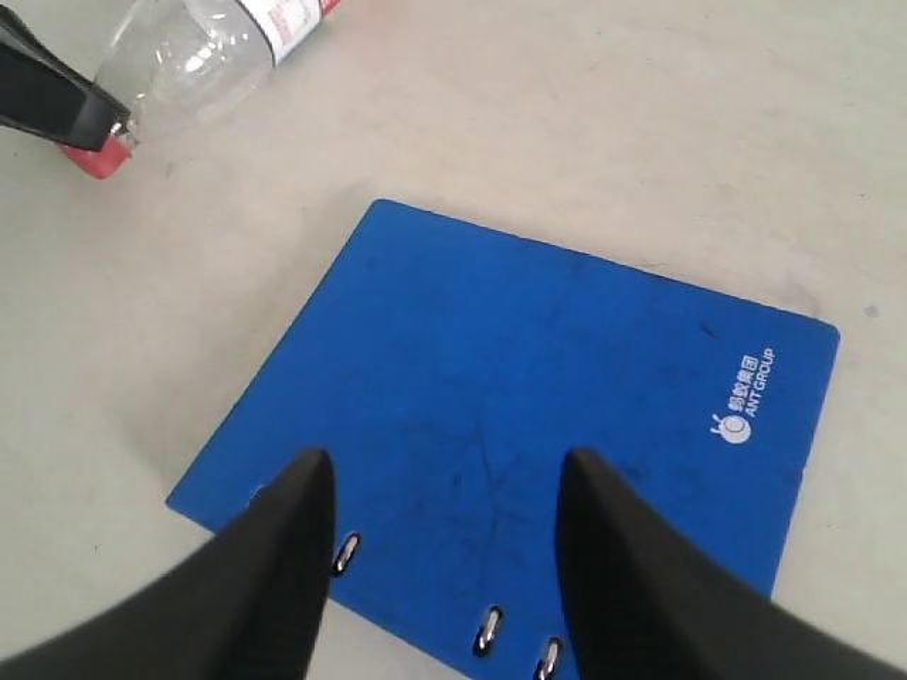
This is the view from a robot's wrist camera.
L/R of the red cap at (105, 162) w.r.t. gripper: left
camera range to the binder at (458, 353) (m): 0.26
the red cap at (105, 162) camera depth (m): 0.37
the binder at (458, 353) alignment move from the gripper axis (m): right: 0.01, down: 0.04
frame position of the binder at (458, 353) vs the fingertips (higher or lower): higher
